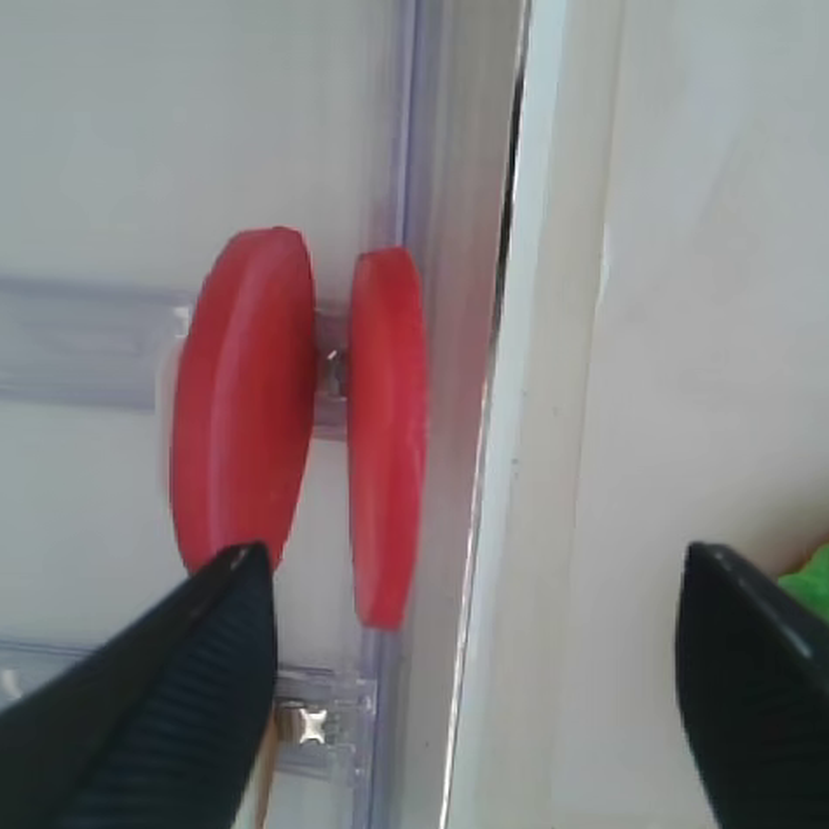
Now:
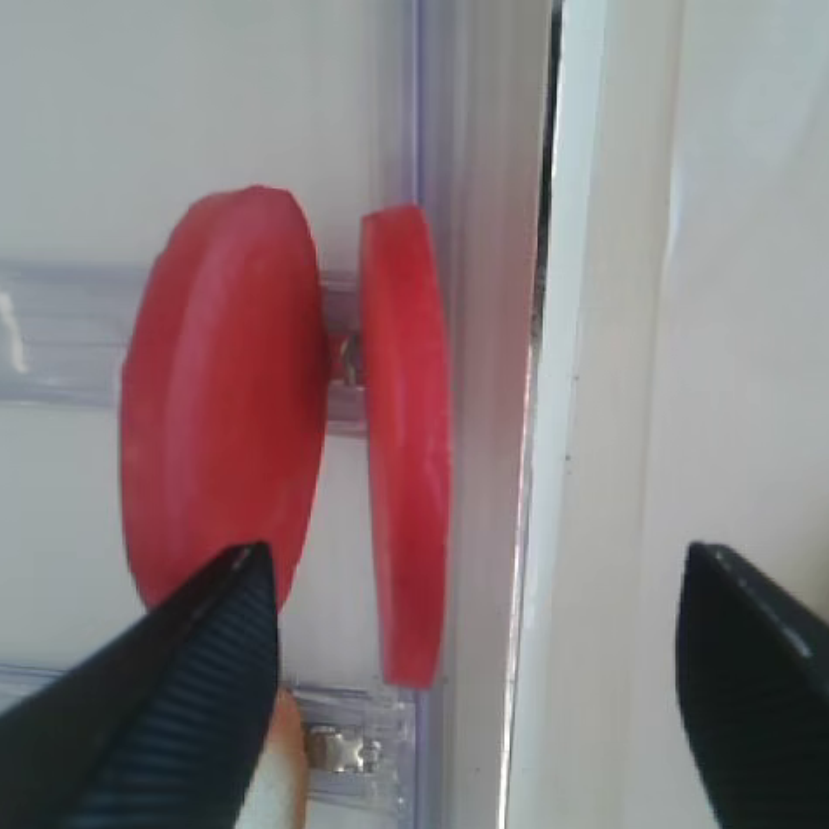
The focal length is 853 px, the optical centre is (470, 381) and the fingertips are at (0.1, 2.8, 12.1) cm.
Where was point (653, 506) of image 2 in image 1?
[585, 504]
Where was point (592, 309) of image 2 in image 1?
[539, 334]
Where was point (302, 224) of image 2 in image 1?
[306, 260]
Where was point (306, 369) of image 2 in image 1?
[300, 380]
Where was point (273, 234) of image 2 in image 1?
[287, 266]
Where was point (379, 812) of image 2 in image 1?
[338, 782]
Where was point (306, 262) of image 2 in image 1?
[307, 291]
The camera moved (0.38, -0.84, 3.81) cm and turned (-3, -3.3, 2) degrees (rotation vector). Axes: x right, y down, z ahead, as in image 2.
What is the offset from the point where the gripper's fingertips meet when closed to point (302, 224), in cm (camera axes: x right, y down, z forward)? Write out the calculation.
In image 1: (306, 260)
Lens distortion: small
Without the rotation = (306, 260) rotated by (3, 3.3, -2) degrees = (350, 220)
Parallax in x = 350 - 302 = 48 px
Pixels from centre = 350 - 470 = -120 px
Depth = (focal length × move right - pixels from centre × move ahead) / parallax = (853 × 0.38 - (-120) × 3.81) / 48 = (324.14 - (-457.2)) / 48 = 781.34 / 48 = 16.3 cm
Right of the camera = (x - centre x) × depth / focal length = (302 - 470) × 16.3 / 853 = -3.2 cm
Down from the camera = (y - centre y) × depth / focal length = (224 - 381) × 16.3 / 853 = -3.0 cm
From the fingertips = (right, down, depth) - fingertips = (-3.2, -3.0, 16.3) - (0.1, 2.8, 12.1) = (-3.3, -5.8, 4.2) cm
If I closed now, would that point be between the fingertips? no
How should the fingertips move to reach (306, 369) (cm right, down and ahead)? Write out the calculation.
In image 1: (300, 380)
Lens distortion: small
Without the rotation = (300, 380) rotated by (3, 3.3, -2) degrees = (350, 341)
Parallax in x = 350 - 306 = 44 px
Pixels from centre = 350 - 470 = -120 px
Depth = (focal length × move right - pixels from centre × move ahead) / parallax = (853 × 0.38 - (-120) × 3.81) / 44 = (324.14 - (-457.2)) / 44 = 781.34 / 44 = 17.8 cm
Right of the camera = (x - centre x) × depth / focal length = (306 - 470) × 17.8 / 853 = -3.4 cm
Down from the camera = (y - centre y) × depth / focal length = (369 - 381) × 17.8 / 853 = -0.3 cm
From the fingertips = (right, down, depth) - fingertips = (-3.4, -0.3, 17.8) - (0.1, 2.8, 12.1) = (-3.5, -3.1, 5.7) cm
If I closed now, would that point be between the fingertips? no
